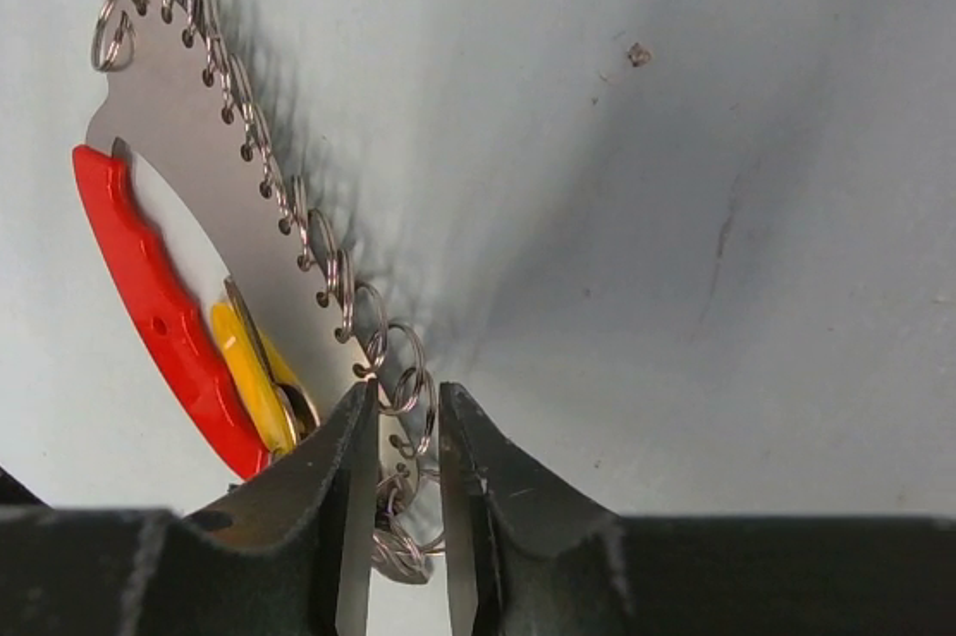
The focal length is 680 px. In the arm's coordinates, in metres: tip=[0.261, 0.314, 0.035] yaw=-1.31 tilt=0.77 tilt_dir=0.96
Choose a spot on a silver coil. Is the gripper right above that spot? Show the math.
Silver coil: at (399, 556)
Spot straight below the gripper: (453, 366)
Gap right in the picture ~ -0.015 m
Gap up in the picture ~ -0.059 m
Picture right, in the arm's axes = (cos(yaw), sin(yaw)) = (cos(-1.31), sin(-1.31)) = (0.258, -0.966)
Picture up, in the arm's axes = (-sin(yaw), cos(yaw)) = (0.966, 0.258)
Move = gap right * picture right + gap up * picture up = -0.015 * (0.258, -0.966) + (-0.059) * (0.966, 0.258) = (-0.061, -0.001) m
Target = tip + move = (0.261, 0.314) + (-0.061, -0.001) = (0.200, 0.313) m
Distance to move = sqrt((-0.061)**2 + (-0.001)**2) = 0.061 m
Lined up (within 0.02 m)? 0.061 >= 0.02, so no
